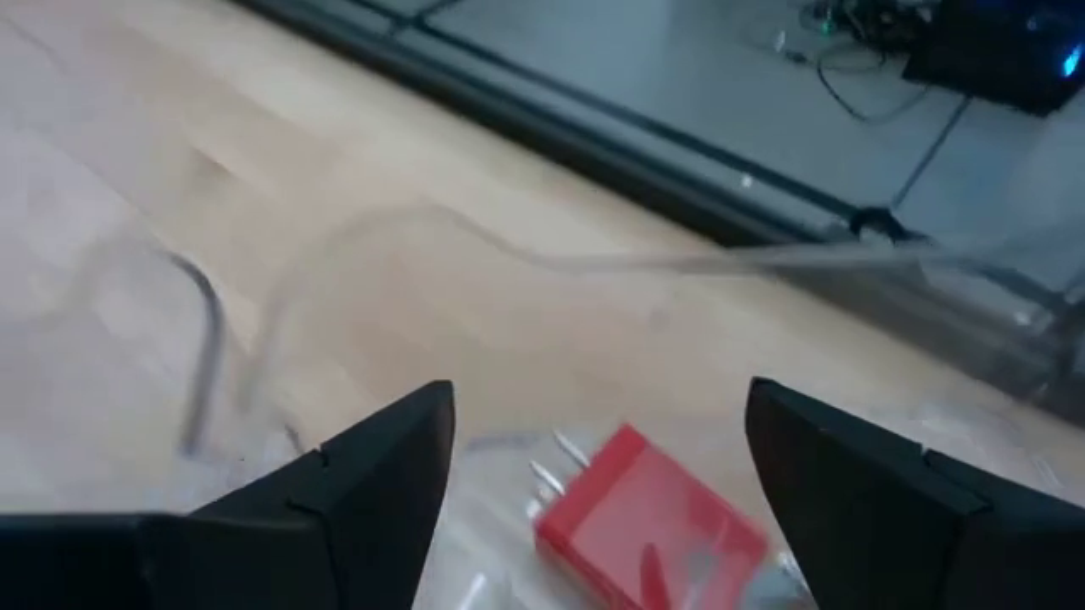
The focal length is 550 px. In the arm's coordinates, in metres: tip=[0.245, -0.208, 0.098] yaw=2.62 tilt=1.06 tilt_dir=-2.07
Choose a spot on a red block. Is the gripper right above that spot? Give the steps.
Red block: pixel (648, 517)
Spot straight below the gripper: (589, 516)
Offset right in the image ~ 0.017 m
Offset up in the image ~ 0.001 m
Image right, in the arm's axes = (cos(yaw), sin(yaw)) = (cos(2.62), sin(2.62)) = (-0.867, 0.498)
Image up, in the arm's axes = (-sin(yaw), cos(yaw)) = (-0.498, -0.867)
Move = offset right * image right + offset up * image up = 0.017 * (-0.867, 0.498) + 0.001 * (-0.498, -0.867) = (-0.015, 0.008) m
Target = tip + move = (0.245, -0.208) + (-0.015, 0.008) = (0.230, -0.200) m
Distance to move = sqrt((-0.015)**2 + 0.008**2) = 0.017 m
Lined up (within 0.02 m)? 0.017 < 0.02, so yes
